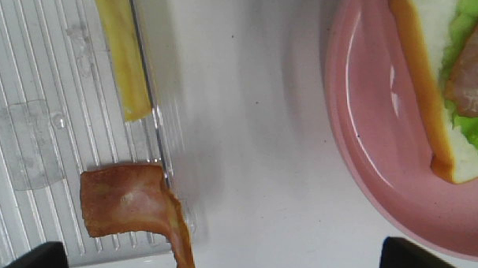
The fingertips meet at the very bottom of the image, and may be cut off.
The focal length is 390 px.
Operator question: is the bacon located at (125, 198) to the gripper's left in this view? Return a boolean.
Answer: true
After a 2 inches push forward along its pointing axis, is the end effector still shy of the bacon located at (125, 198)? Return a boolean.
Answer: true
